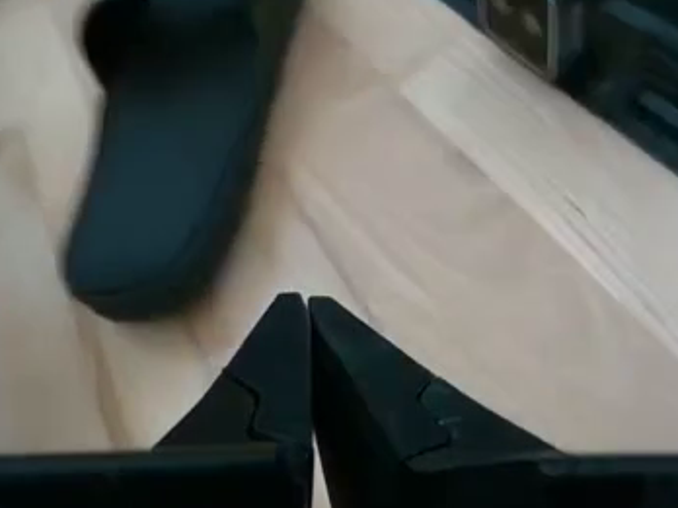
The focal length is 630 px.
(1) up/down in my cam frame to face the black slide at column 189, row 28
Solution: up
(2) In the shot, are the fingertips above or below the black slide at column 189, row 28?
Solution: below
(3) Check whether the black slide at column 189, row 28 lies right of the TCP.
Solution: no
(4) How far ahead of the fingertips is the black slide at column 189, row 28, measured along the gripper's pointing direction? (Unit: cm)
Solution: approximately 25.8 cm
